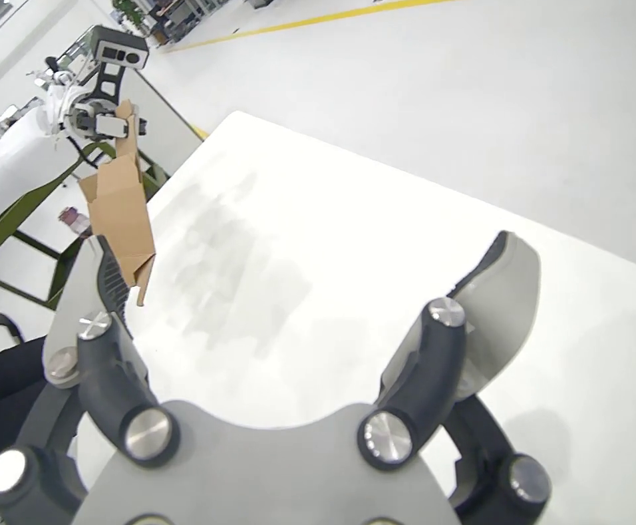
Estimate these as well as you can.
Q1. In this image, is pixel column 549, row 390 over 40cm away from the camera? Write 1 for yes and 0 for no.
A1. 0

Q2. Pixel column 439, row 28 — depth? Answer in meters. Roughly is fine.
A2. 1.53m

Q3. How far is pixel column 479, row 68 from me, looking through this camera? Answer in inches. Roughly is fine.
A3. 50in

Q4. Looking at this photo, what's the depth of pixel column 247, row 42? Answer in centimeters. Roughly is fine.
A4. 293cm

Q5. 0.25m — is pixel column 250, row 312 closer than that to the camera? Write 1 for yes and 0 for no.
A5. 0

